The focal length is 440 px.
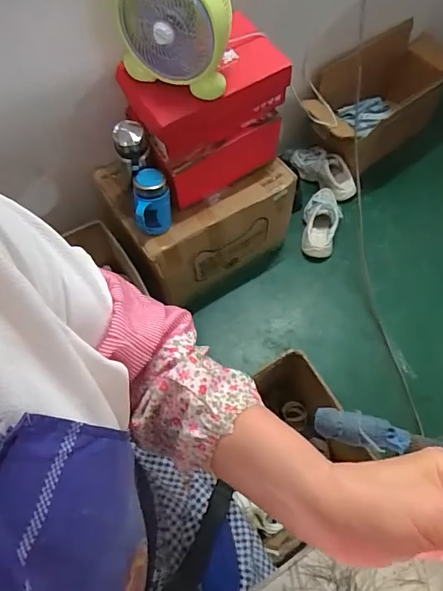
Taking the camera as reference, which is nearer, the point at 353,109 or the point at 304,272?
the point at 304,272

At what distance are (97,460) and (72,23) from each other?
97.4cm

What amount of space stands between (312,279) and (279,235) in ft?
0.595

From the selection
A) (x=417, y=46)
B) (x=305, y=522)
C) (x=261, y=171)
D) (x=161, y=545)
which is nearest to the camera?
(x=305, y=522)

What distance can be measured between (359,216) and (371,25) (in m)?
0.709

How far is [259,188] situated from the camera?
44.30 inches

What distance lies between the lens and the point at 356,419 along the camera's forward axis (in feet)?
1.306

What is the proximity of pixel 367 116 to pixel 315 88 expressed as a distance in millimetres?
203

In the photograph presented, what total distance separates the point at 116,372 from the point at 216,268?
91.6 cm

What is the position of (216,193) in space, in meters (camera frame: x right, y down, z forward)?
(-0.012, -0.265, 1.138)

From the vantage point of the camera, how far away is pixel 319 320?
125.8 centimetres

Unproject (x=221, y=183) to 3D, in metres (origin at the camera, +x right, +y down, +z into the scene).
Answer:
(-0.001, -0.274, 1.072)

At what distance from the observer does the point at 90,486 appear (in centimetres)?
26.0

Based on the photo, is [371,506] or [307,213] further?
[307,213]

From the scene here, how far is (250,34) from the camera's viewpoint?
97.7cm

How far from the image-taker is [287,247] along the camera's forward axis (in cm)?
140.2

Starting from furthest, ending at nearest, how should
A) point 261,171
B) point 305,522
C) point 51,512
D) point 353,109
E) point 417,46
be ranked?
1. point 353,109
2. point 417,46
3. point 261,171
4. point 305,522
5. point 51,512

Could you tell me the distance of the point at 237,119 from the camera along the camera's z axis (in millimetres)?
946

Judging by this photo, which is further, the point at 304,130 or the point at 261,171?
the point at 304,130

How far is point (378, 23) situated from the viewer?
1.502 m

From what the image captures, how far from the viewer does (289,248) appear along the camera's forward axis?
1.401 meters

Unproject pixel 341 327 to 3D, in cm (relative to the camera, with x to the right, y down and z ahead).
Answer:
(33.2, 8.9, 123.5)

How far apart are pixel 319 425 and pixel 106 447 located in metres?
0.208
